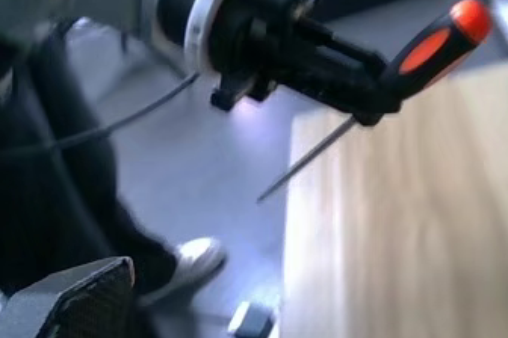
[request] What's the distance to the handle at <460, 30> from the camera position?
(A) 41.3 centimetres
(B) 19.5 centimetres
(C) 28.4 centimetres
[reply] (C)
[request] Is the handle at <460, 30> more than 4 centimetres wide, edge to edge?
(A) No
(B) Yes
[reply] (A)
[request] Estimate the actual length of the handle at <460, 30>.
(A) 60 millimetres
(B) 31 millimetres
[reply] (A)
